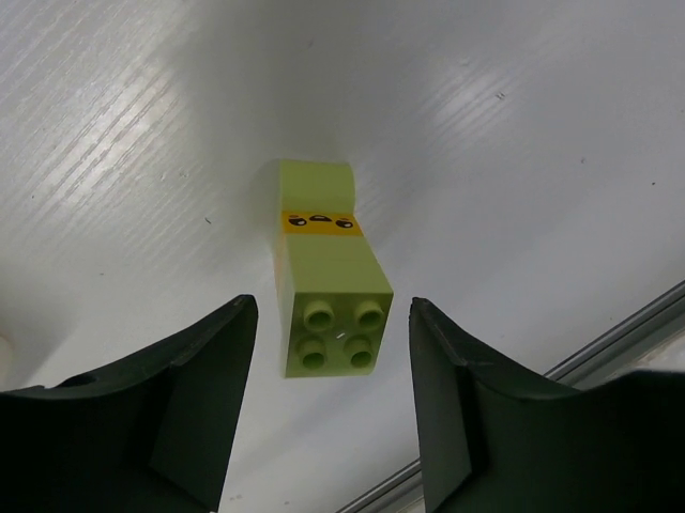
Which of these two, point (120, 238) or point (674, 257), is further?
point (674, 257)

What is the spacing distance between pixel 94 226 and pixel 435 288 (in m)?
0.171

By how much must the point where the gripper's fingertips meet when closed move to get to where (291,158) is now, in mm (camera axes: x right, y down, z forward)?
(-16, -61, 32)

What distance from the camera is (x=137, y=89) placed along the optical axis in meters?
0.156

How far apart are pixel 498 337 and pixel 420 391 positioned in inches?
6.66

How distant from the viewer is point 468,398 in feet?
0.232

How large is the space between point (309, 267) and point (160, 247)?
0.089m

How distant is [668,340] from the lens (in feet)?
0.984

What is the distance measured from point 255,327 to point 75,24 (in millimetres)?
121

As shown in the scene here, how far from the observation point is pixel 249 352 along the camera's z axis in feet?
0.466

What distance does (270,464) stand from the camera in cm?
28.9

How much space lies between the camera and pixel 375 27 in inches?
6.36

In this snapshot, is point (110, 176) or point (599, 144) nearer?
point (110, 176)

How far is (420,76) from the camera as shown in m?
0.175

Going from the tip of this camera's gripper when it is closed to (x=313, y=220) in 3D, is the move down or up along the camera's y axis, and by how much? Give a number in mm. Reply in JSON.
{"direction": "up", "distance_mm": 33}

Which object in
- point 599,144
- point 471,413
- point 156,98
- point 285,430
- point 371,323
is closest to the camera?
point 471,413

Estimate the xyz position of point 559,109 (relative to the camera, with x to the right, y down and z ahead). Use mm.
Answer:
(101, -71, 195)

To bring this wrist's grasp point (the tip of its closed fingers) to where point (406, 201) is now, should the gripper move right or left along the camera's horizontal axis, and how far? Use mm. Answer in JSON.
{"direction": "right", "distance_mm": 37}

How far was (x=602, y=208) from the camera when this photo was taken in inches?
9.08

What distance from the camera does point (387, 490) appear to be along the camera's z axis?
335mm

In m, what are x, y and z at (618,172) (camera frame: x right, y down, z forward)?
(0.146, -0.047, 0.221)

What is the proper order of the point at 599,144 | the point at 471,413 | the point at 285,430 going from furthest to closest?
the point at 285,430, the point at 599,144, the point at 471,413

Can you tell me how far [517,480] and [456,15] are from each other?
0.168 meters

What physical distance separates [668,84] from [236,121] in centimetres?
20.4

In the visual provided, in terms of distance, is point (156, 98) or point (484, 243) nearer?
point (156, 98)

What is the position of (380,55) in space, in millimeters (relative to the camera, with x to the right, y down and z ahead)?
(15, -82, 167)

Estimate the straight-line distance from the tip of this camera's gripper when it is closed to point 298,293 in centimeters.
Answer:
2.5
